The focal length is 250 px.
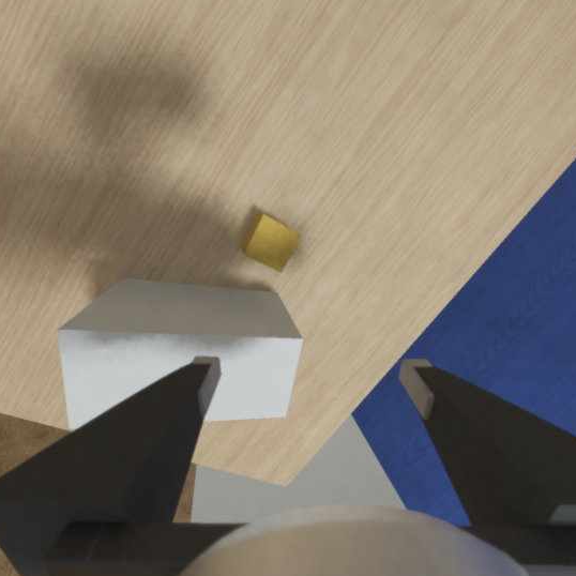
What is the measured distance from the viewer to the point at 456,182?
0.735 ft

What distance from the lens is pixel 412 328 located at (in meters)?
0.270

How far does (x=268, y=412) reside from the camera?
15.8cm

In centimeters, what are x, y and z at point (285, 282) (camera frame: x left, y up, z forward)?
(0.2, 0.5, 21.7)

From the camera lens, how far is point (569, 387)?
37.5 centimetres

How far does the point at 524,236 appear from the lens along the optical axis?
0.548 m

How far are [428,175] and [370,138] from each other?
64 mm

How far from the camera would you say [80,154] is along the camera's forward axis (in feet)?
0.514

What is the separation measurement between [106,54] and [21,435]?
577 millimetres

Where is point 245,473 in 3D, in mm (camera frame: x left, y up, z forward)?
(49, -217, 285)

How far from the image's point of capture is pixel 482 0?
0.180 metres

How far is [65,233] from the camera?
168 mm

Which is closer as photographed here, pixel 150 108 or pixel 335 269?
pixel 150 108

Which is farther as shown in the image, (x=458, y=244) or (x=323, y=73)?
(x=458, y=244)

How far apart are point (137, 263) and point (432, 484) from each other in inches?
23.15

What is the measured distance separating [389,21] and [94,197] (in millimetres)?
233

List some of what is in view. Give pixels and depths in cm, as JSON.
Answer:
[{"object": "block", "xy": [168, 338], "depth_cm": 12.6}, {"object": "cube", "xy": [270, 242], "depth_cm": 17.2}]
